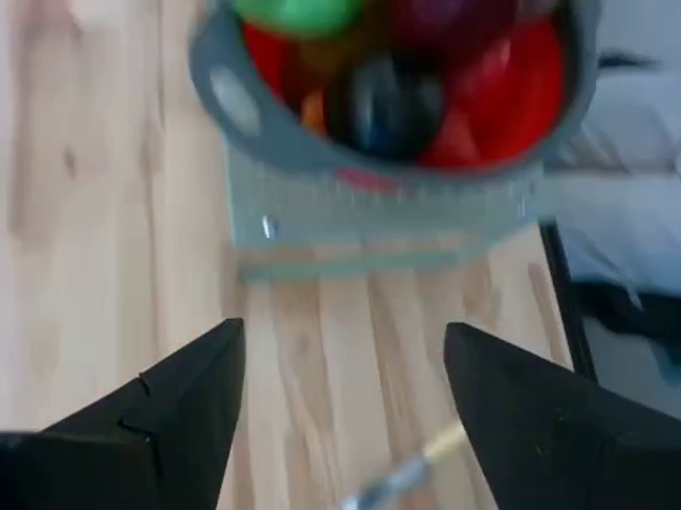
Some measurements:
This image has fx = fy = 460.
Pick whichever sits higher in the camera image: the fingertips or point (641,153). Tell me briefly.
In the camera image, point (641,153) appears higher than the fingertips.
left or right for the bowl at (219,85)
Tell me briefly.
The answer is left.
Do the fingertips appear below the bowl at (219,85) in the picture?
Yes.
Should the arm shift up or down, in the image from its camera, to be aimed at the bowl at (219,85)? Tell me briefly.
In the picture, up.
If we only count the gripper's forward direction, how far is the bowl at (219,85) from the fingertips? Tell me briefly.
Around 128mm forward.
